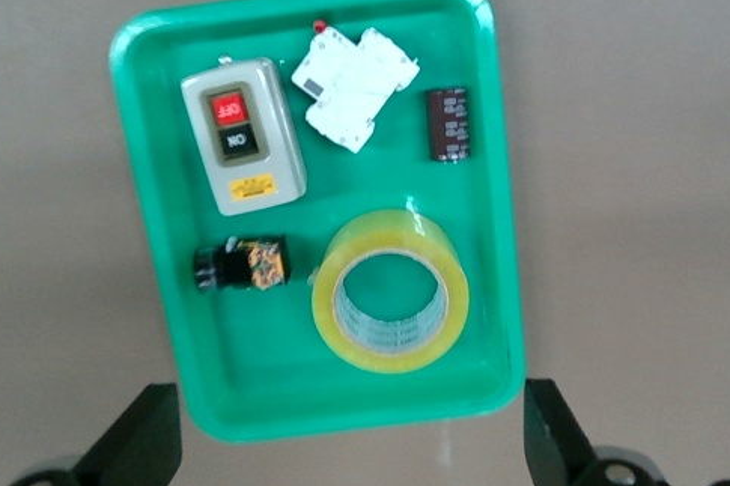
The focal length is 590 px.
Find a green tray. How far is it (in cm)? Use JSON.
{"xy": [261, 375], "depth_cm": 47.7}
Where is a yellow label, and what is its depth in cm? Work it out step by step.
Location: (255, 187)
Endpoints: (230, 191), (274, 182)
Span in pixels = sqrt((274 - 230)^2 + (191 - 182)^2) = 45 px
True span ≈ 3.0 cm
Distance from the camera = focal length * true span / span in pixels = 590 * 3.0 / 45 = 39.3 cm
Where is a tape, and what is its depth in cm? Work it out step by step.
Location: (405, 345)
Endpoints: (391, 211), (391, 372)
Span in pixels = 372 - 211 = 161 px
True span ≈ 11.6 cm
Distance from the camera = focal length * true span / span in pixels = 590 * 11.6 / 161 = 42.5 cm
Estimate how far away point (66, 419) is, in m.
0.485
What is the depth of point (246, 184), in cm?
38.9
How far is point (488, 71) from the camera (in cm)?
39.6
